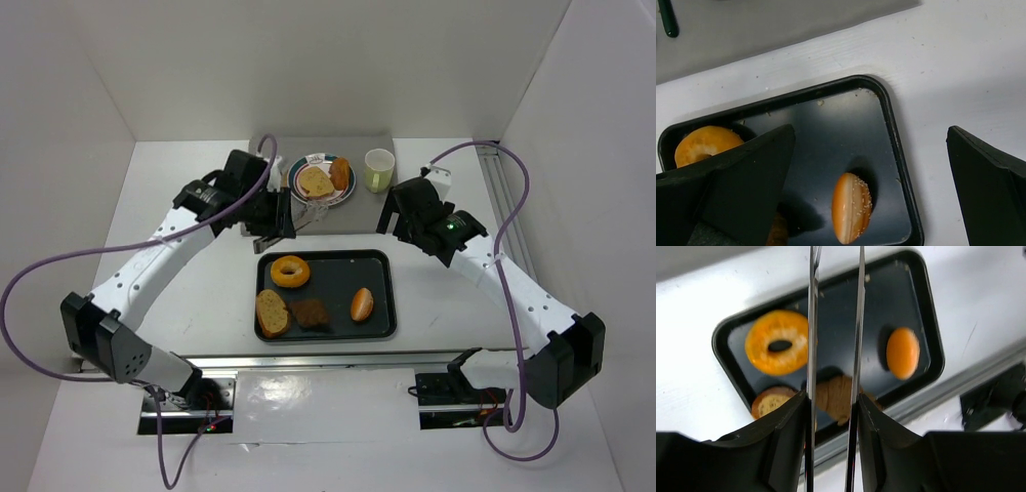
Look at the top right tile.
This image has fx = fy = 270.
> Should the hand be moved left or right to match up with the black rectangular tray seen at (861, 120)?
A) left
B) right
A
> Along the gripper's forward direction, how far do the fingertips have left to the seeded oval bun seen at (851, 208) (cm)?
1.6 centimetres
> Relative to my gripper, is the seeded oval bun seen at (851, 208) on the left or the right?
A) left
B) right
A
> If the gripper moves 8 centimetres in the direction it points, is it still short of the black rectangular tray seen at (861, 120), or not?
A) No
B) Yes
B
